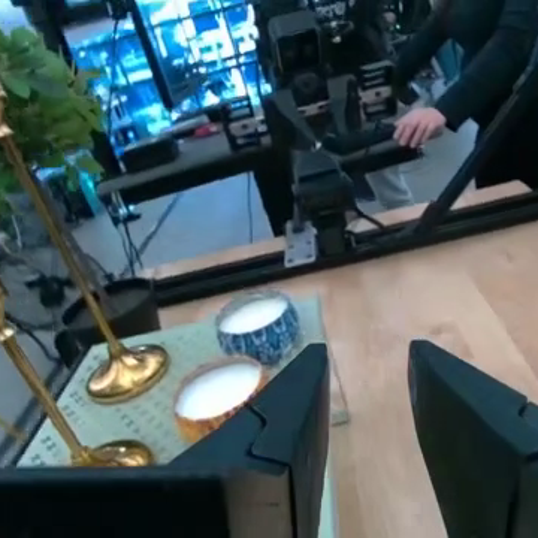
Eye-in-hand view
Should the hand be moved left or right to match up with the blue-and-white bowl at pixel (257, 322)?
left
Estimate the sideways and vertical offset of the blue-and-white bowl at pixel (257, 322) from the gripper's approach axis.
left: 5.5 cm, down: 9.5 cm
